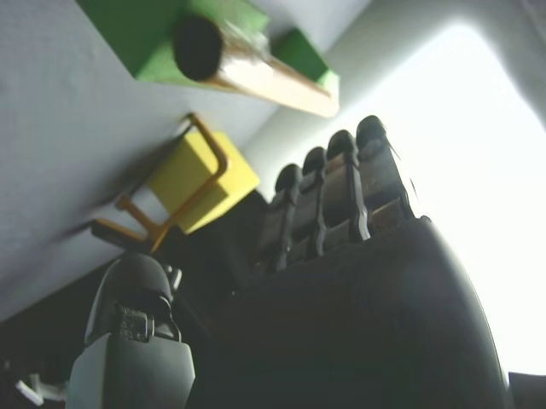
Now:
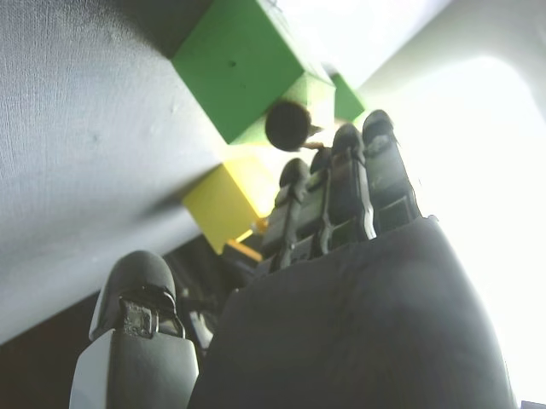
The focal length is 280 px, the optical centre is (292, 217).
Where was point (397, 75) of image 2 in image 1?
[367, 38]
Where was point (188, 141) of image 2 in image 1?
[126, 100]
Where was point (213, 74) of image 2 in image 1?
out of view
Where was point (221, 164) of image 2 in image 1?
[182, 138]
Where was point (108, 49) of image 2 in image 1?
out of view
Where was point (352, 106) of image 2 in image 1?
[315, 63]
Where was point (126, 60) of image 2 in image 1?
out of view
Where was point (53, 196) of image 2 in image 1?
out of view
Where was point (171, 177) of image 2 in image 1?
[119, 147]
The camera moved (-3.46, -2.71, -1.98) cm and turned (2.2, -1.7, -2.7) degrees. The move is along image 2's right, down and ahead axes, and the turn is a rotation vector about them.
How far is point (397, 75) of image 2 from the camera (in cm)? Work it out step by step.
Same point in image 1: (367, 38)
Lens distortion: small
Without the rotation = (367, 38) rotated by (-2.2, 1.7, 2.7) degrees = (382, 55)
Shift in y = 55 - 75 = -20 px
Pixels from centre = 55 - 217 = -162 px
Depth = (focal length * move down - pixels from centre * move ahead) / shift = (280 * (-2.71) - (-162) * (-1.98)) / (-20) = (-758.8 - 320.76) / (-20) = -1079.56 / (-20) = 54.0 cm
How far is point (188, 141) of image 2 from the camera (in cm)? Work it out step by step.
Same point in image 1: (126, 100)
Lens distortion: small
Without the rotation = (126, 100) rotated by (-2.2, 1.7, 2.7) degrees = (145, 107)
Shift in x = 145 - 188 = -43 px
Pixels from centre = 145 - 292 = -147 px
Depth = (focal length * move right - pixels from centre * move ahead) / shift = (280 * (-3.46) - (-147) * (-1.98)) / (-43) = (-968.8 - 291.06) / (-43) = -1259.86 / (-43) = 29.3 cm
